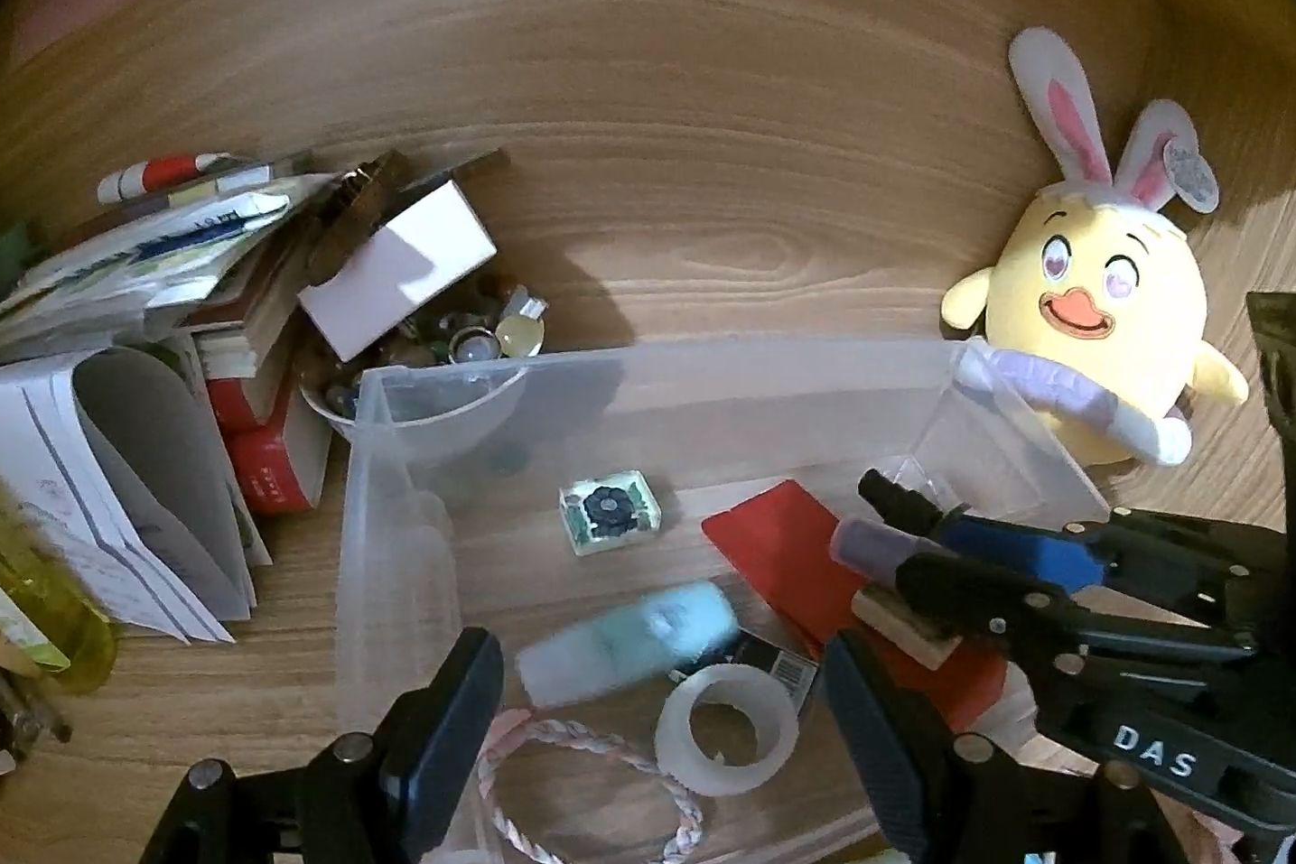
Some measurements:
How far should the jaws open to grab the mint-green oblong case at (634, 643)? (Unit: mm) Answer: 26 mm wide.
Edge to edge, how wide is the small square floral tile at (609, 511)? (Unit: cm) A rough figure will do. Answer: Maybe 4 cm.
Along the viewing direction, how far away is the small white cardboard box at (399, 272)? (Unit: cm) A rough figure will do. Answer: Its depth is about 17 cm.
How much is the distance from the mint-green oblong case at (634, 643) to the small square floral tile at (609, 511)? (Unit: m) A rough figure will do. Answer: Around 0.06 m, point to point.
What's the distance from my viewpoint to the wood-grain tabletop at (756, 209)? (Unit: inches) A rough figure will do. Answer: Roughly 11 in.
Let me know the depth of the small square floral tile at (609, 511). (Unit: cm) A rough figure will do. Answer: It's roughly 21 cm from the lens.
